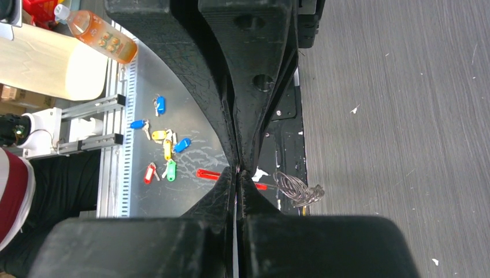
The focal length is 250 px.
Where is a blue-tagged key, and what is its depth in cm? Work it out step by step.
Location: (184, 143)
Endpoints: (174, 151), (189, 139)
Size in pixels = √((189 - 174)² + (151 - 139)²) = 19 px
True size ≈ 4.8 cm
Depth = focal length × true size / size in pixels = 250 × 4.8 / 19 = 63.2 cm
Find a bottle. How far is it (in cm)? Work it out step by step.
Location: (91, 29)
Endpoints: (86, 44), (103, 19)
Size in pixels = √((103 - 86)² + (44 - 19)²) = 30 px
True size ≈ 7.5 cm
Depth = focal length × true size / size in pixels = 250 × 7.5 / 30 = 62.5 cm
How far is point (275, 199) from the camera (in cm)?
51.1
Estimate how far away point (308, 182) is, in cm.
49.3
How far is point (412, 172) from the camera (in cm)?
42.6
